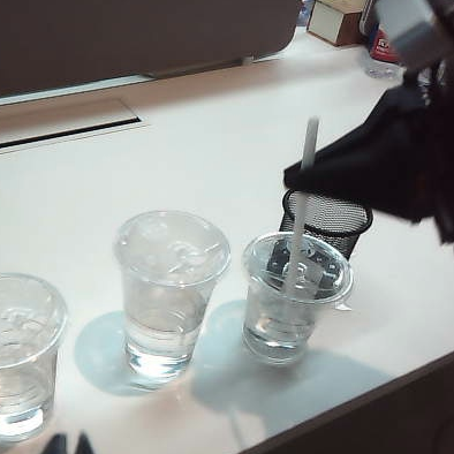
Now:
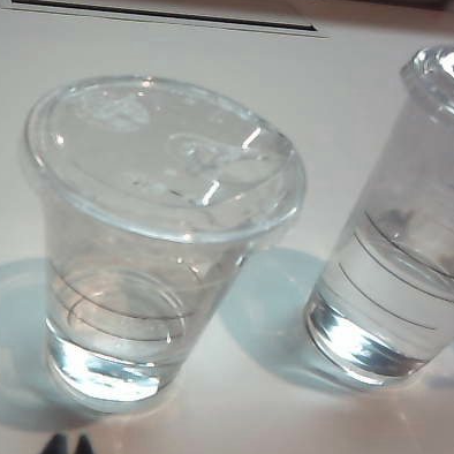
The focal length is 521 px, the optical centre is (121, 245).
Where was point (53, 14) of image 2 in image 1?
out of view
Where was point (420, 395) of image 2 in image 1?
[187, 383]
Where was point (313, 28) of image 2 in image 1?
[138, 119]
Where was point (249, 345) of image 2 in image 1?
[95, 380]
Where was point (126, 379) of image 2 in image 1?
[25, 420]
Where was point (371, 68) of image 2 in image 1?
[180, 145]
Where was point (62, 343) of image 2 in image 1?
out of view
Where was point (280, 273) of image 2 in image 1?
[113, 329]
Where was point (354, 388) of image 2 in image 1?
[154, 389]
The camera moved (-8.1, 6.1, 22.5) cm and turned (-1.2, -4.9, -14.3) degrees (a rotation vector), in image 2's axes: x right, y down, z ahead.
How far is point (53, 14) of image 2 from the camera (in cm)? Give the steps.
Same point in image 1: out of view, so can't triangulate
Estimated depth ≈ 55.9 cm
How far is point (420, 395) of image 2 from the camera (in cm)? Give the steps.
Same point in image 1: (187, 383)
Lens distortion: small
Without the rotation = (187, 383) rotated by (1.2, 4.9, 14.3) degrees = (197, 391)
Disparity in x = 197 - 420 = -223 px
Pixels from centre = 197 - 121 = 76 px
Depth = (focal length * move right - pixels from centre * move ahead) / disparity = (521 * (-8.1) - 76 * 22.5) / (-223) = (-4220.1 - 1710) / (-223) = -5930.1 / (-223) = 26.6 cm
